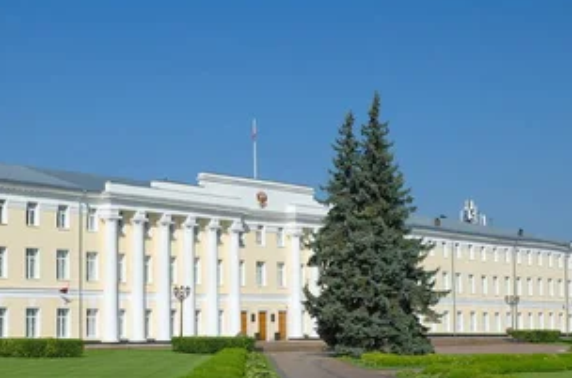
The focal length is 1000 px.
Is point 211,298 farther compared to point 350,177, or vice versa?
point 211,298

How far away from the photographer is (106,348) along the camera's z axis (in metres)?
55.1

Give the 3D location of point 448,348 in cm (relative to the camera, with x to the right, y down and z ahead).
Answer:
(1047, 1039, 6600)

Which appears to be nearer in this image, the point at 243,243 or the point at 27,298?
the point at 27,298

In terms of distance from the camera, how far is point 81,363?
38878 mm

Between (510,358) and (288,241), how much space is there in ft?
128

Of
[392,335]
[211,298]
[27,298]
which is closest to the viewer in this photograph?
[392,335]

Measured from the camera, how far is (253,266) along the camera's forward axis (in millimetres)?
72976

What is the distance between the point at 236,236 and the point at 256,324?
23.3 ft

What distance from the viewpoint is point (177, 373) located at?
31405 millimetres

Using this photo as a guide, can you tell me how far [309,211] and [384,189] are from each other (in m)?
26.4

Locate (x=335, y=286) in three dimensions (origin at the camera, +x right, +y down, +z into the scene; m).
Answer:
(2.43, 4.84, 49.72)

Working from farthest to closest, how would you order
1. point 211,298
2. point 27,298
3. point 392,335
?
1. point 211,298
2. point 27,298
3. point 392,335

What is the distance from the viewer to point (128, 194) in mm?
63148

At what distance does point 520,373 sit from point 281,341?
36416mm

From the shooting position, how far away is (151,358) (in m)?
44.7

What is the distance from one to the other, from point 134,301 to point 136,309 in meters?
0.50

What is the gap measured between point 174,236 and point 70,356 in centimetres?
2082

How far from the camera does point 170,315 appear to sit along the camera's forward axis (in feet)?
215

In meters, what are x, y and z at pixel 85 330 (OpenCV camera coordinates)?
(-12.32, 8.71, 60.54)

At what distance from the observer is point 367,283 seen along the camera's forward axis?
48.8 metres

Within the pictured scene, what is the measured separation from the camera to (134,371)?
1293 inches

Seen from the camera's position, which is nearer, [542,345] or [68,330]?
[68,330]
